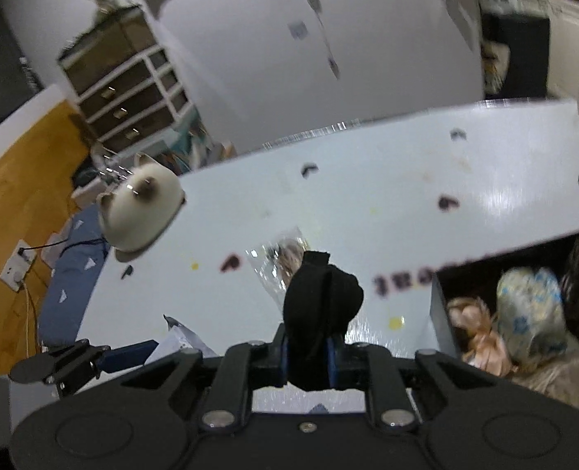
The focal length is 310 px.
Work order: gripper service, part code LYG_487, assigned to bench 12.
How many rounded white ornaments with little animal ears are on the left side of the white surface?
There is one.
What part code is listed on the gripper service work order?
LYG_487
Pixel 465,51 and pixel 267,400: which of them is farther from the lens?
pixel 465,51
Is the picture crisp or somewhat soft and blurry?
Somewhat soft and blurry
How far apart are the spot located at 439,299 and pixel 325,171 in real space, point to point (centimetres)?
30.8
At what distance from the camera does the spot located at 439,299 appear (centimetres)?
20.8
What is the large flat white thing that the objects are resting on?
A table
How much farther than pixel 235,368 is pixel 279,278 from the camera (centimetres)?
28.2
